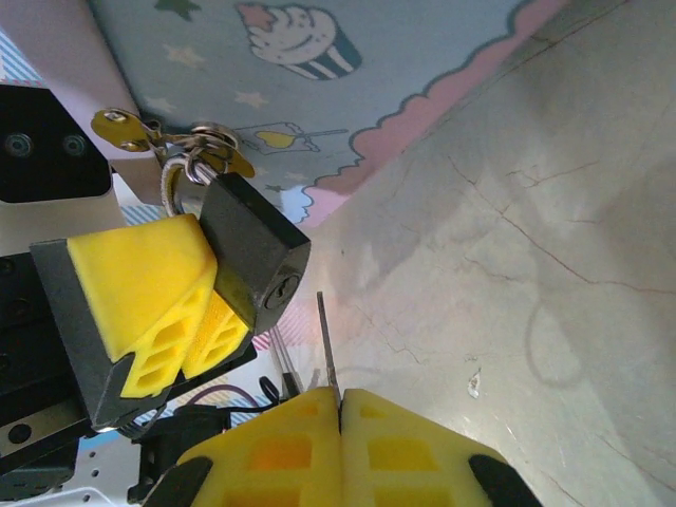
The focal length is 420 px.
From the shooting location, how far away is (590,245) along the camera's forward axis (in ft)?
0.270

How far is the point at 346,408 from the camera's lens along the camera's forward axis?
0.261 ft

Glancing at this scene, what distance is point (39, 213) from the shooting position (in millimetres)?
159

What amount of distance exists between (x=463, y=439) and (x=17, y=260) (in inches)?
5.93

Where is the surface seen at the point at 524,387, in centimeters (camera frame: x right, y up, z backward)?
(4.8, -3.3, -10.4)

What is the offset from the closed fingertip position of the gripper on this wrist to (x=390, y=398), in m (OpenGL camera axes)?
(0.025, -0.032, -0.100)

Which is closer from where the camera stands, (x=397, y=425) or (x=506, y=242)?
(x=397, y=425)

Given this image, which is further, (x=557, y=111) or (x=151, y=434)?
(x=151, y=434)

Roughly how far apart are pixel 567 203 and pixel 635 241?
17mm

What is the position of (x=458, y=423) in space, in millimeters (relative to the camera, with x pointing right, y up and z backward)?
(41, -55, -135)

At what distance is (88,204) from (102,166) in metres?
0.017

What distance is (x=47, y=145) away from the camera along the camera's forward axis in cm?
15.7

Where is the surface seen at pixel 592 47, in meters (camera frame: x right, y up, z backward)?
(0.050, 0.040, -0.079)

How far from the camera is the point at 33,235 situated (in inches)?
6.21

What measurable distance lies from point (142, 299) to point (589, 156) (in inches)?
4.13

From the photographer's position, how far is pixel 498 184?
108 mm

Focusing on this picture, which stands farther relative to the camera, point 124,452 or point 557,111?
point 124,452

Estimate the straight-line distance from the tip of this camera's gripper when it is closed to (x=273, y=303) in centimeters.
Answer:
3.0

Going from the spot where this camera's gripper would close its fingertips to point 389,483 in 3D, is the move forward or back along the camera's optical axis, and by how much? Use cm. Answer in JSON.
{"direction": "back", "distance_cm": 3.5}

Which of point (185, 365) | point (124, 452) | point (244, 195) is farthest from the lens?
point (124, 452)

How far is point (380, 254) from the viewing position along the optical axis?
19.2 cm

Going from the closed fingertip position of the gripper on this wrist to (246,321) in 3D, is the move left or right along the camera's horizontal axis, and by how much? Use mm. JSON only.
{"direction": "left", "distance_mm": 23}

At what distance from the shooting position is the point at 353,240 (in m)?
0.230

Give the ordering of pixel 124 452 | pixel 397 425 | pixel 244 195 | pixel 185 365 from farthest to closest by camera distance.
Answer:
pixel 124 452
pixel 185 365
pixel 244 195
pixel 397 425

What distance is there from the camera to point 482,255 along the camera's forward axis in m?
0.118

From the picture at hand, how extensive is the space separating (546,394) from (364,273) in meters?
0.126
